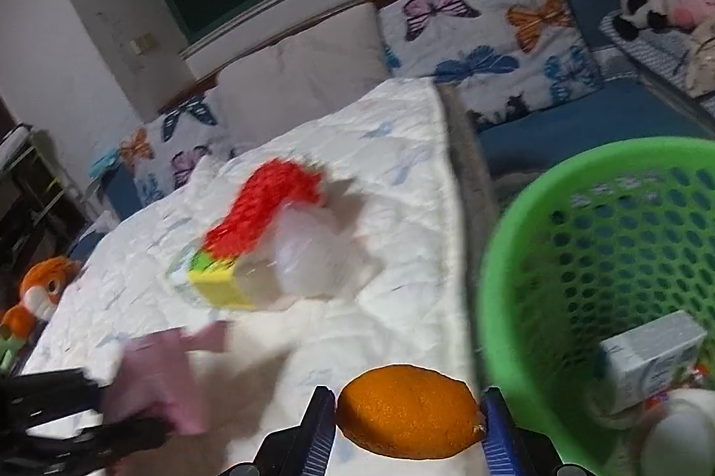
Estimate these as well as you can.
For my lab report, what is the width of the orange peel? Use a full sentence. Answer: The orange peel measures 2.9 cm across.
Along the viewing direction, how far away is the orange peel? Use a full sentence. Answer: The camera depth at the orange peel is 11.0 cm.
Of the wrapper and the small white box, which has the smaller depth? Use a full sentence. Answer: The nearer to the camera, of the wrapper and the small white box, is the wrapper.
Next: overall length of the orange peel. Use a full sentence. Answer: Judging from the image, the orange peel is about 4.5 cm long.
